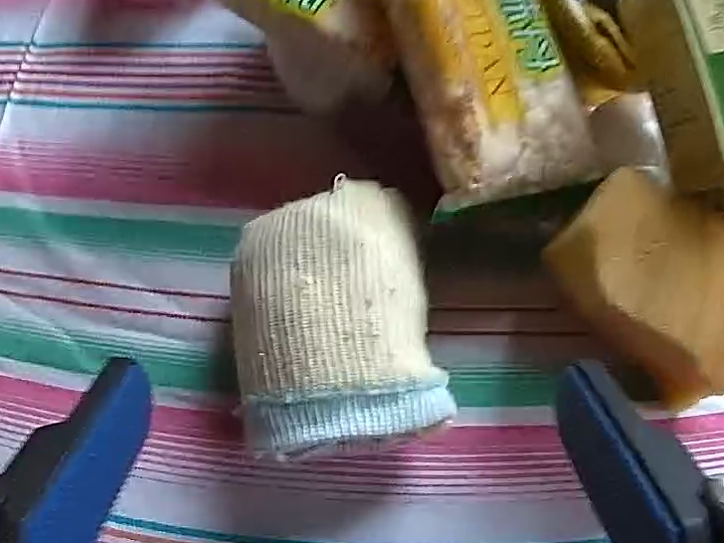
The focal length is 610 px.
Query: Work out how far the rolled cream sock near (329,319) is from the camera's viewpoint.
Result: ~15.1 centimeters
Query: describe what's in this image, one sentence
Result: A bundled cream knitted item with a light blue cuff lies on a striped cloth between two blue and black gripper fingers, with plastic packets, a box and a tan block-like object nearby.
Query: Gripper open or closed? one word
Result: Open
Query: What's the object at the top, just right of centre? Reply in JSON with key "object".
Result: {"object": "clear plastic packet with a yellow and green label"}
